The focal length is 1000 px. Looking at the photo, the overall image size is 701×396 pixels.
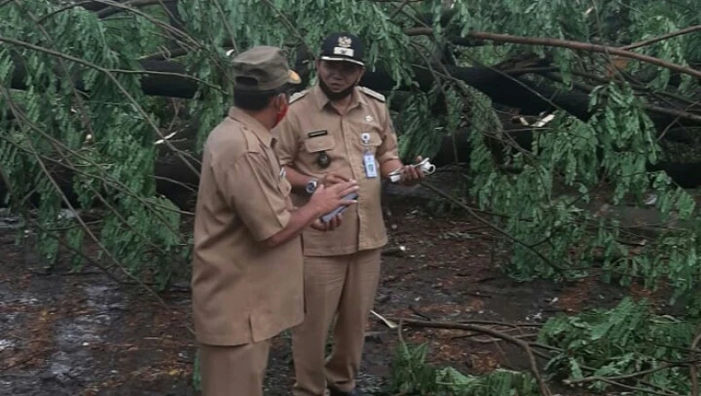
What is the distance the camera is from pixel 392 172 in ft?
13.8

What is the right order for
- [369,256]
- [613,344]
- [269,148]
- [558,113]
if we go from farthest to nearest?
[558,113], [613,344], [369,256], [269,148]

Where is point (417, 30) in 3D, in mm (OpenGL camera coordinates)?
(385, 964, -5738)

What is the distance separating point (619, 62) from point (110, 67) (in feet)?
10.3

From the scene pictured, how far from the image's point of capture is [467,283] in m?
6.45

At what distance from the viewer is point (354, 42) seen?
3959 mm

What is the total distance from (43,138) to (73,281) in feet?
6.04

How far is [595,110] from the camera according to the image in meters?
5.66

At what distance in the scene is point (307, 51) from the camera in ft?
16.5

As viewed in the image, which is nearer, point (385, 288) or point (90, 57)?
point (90, 57)

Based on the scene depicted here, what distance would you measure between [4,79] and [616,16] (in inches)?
154

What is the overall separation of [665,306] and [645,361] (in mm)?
1125

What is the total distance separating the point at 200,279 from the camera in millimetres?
3283

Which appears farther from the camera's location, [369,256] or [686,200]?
[686,200]

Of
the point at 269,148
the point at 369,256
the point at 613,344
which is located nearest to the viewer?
the point at 269,148

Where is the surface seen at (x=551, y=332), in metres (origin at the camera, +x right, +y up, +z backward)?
(1.03, -0.69, -5.13)

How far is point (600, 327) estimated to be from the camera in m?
5.05

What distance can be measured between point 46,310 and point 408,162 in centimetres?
249

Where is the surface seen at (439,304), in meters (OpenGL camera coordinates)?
(0.54, -0.65, -6.07)

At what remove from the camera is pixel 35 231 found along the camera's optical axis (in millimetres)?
5406

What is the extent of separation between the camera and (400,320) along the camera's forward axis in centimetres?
544

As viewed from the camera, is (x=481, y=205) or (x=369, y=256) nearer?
(x=369, y=256)

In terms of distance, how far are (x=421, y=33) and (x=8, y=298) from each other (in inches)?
116
